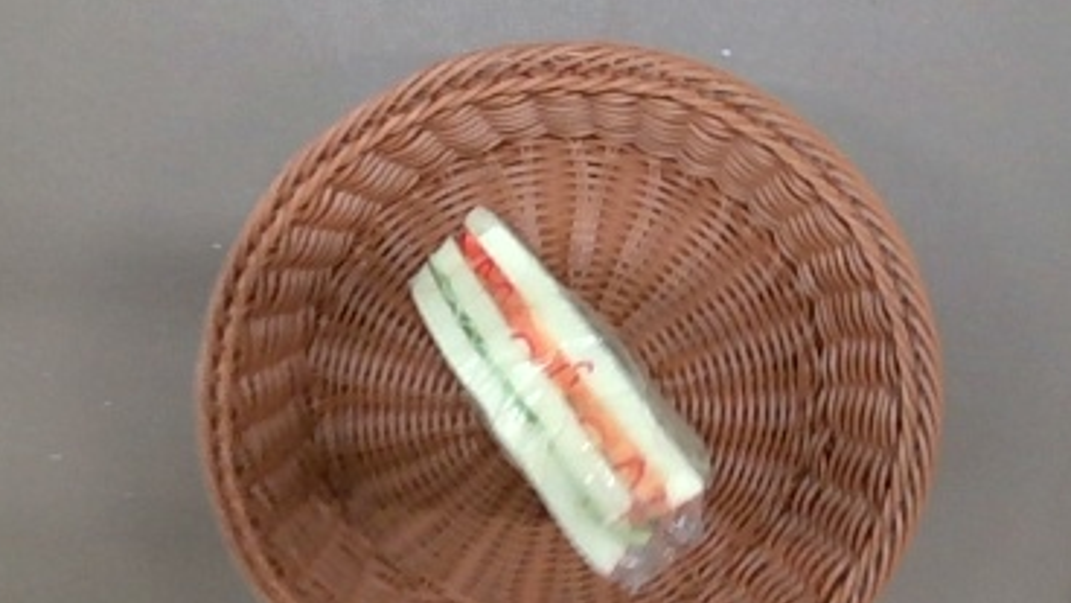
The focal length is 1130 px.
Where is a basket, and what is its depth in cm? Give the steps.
Pixel: (851, 234)
Opposite edges: (199, 397), (938, 397)
Apparent size = 938 - 199 = 739 px
True size ~ 28.8 cm
Depth = focal length * true size / apparent size = 1130 * 28.8 / 739 = 44.0 cm
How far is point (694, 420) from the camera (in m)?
0.48
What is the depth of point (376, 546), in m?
0.51
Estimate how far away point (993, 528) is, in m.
0.51
